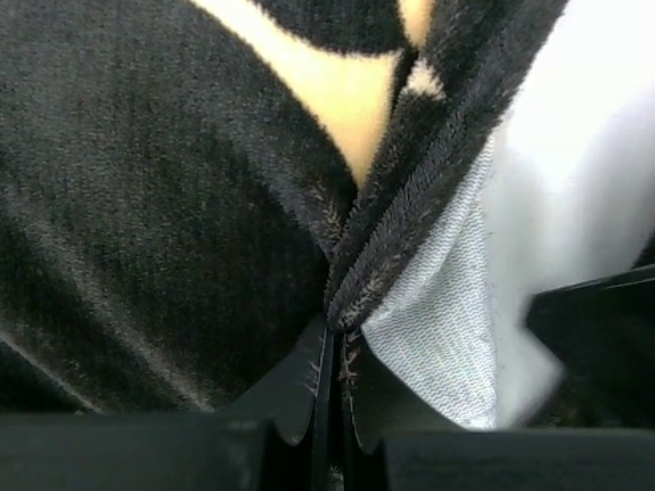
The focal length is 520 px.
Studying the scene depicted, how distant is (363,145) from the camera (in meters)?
0.148

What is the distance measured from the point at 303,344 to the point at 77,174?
0.289ft

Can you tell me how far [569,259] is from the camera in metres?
0.150

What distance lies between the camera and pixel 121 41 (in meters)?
0.153

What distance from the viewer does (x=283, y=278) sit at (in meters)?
0.152

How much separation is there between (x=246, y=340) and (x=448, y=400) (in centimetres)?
6.0

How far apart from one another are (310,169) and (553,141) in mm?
70

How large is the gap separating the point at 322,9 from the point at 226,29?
2.8 centimetres

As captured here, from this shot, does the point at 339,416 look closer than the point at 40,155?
Yes

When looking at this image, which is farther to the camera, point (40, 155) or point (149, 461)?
point (40, 155)

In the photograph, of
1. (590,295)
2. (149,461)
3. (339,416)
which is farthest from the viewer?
(590,295)

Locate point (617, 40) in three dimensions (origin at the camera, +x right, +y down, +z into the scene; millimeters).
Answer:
(83, -59, 149)

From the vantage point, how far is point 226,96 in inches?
5.89

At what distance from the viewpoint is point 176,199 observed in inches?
5.95

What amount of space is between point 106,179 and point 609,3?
153mm

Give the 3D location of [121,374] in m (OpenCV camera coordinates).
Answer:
(-0.062, 0.039, 0.154)

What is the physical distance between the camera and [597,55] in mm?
148

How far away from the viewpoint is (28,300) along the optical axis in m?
0.155

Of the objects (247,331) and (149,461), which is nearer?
(149,461)

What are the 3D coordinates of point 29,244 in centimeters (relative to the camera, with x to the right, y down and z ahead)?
(-8.9, 0.0, 15.4)

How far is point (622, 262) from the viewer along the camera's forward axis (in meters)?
0.151

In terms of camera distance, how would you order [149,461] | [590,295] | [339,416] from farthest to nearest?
[590,295] > [339,416] > [149,461]

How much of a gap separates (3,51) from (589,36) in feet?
0.565
